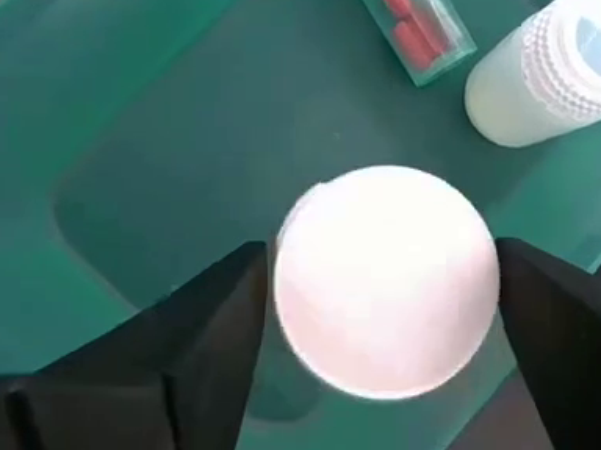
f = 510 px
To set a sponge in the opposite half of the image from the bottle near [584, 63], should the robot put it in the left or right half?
Left

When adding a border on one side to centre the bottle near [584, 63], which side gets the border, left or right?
Right

